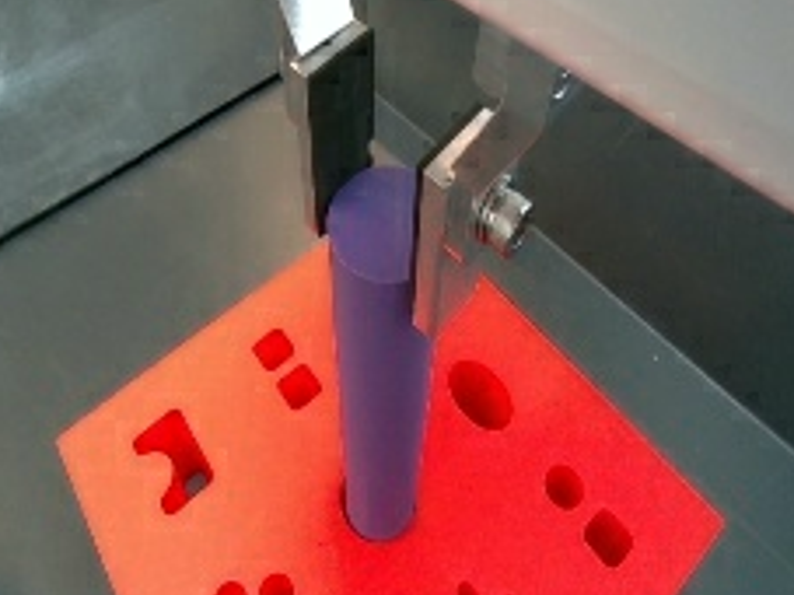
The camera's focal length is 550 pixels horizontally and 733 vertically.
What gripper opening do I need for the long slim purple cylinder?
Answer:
About 2.8 centimeters, judging by the image.
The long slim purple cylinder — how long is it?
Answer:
It's about 12.5 centimeters long.
